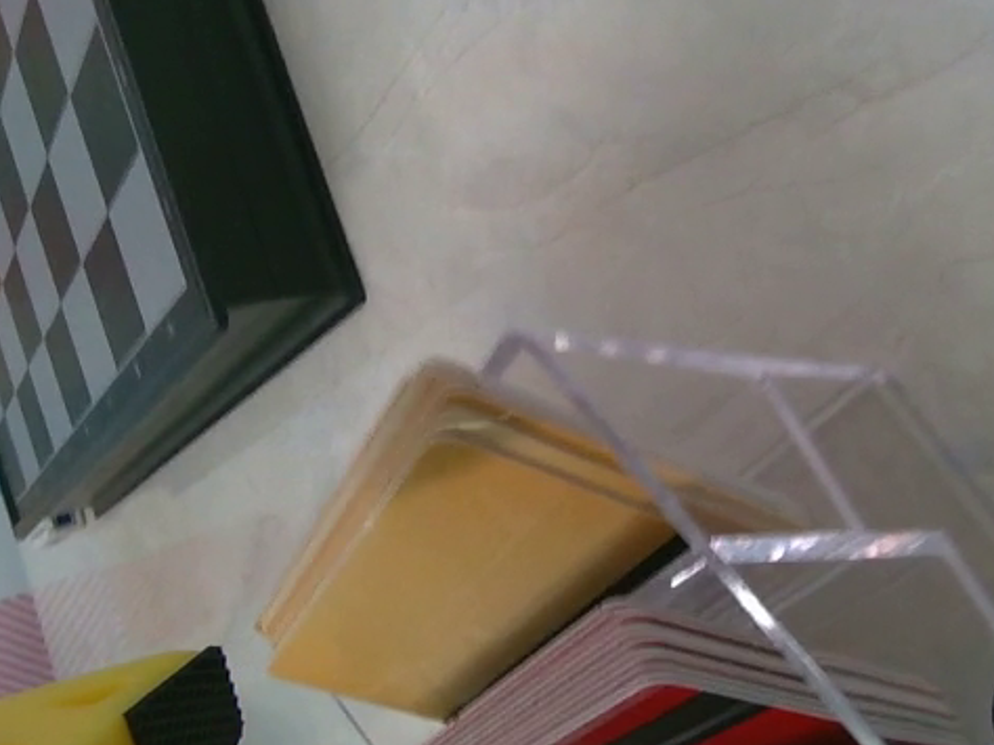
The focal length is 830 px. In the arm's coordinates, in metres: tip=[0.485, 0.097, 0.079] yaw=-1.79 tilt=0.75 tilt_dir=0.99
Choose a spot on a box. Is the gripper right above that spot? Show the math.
Box: at (867, 473)
Going straight down, the gripper lands at: (646, 672)
Offset right in the image ~ -0.002 m
Offset up in the image ~ 0.008 m
Image right, in the arm's axes = (cos(yaw), sin(yaw)) = (cos(-1.79), sin(-1.79)) = (-0.217, -0.976)
Image up, in the arm's axes = (-sin(yaw), cos(yaw)) = (0.976, -0.217)
Move = offset right * image right + offset up * image up = -0.002 * (-0.217, -0.976) + 0.008 * (0.976, -0.217) = (0.008, 0.000) m
Target = tip + move = (0.485, 0.097) + (0.008, 0.000) = (0.493, 0.097) m
Length of the move = sqrt(0.008**2 + 0.000**2) = 0.008 m
Lined up (within 0.02 m)? 0.008 < 0.02, so yes
